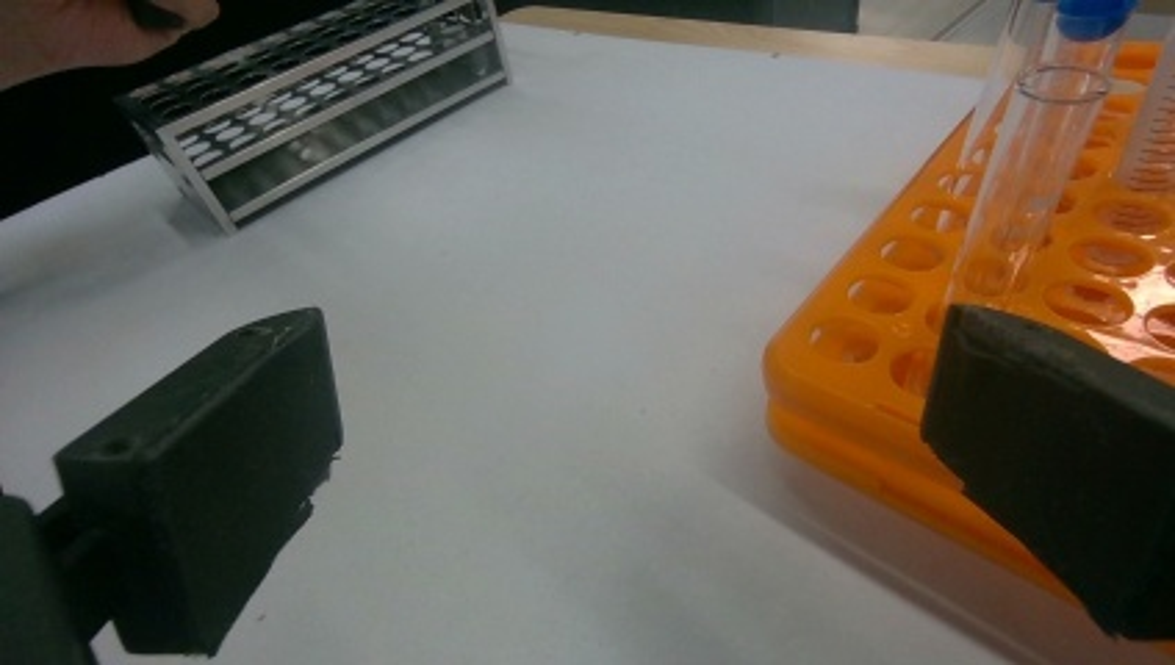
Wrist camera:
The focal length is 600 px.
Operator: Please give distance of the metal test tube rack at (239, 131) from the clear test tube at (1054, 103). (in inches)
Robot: Approximately 16.0 inches
